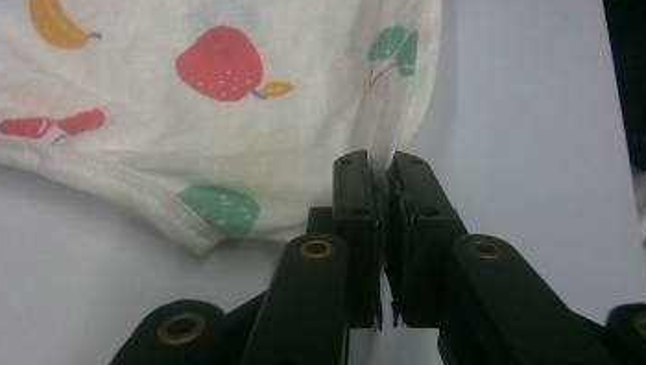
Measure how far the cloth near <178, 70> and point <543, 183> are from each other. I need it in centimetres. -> ~12.9 centimetres
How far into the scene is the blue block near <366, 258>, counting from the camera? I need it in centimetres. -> I can't spot any blue block.
